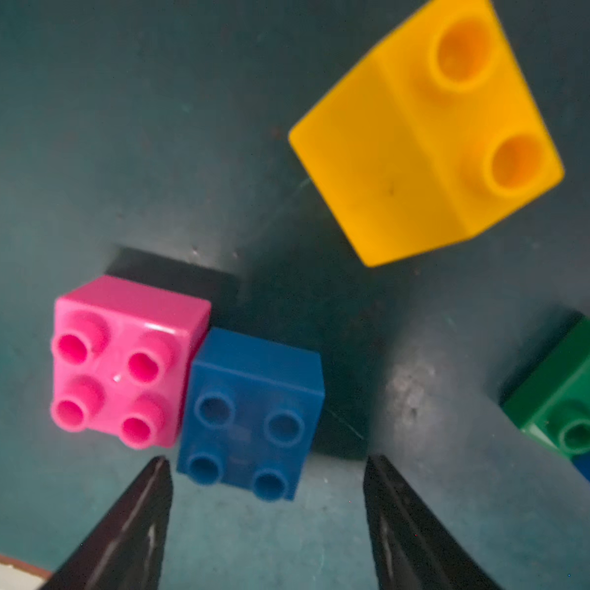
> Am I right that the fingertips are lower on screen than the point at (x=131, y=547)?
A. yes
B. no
B
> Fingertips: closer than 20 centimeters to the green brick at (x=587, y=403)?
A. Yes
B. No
A
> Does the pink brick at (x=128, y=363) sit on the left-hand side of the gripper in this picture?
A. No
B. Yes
B
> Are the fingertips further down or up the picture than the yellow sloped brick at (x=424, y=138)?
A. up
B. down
B
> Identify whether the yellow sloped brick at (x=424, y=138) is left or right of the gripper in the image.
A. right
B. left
A
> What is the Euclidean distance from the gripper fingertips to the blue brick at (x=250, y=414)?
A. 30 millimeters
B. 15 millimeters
A
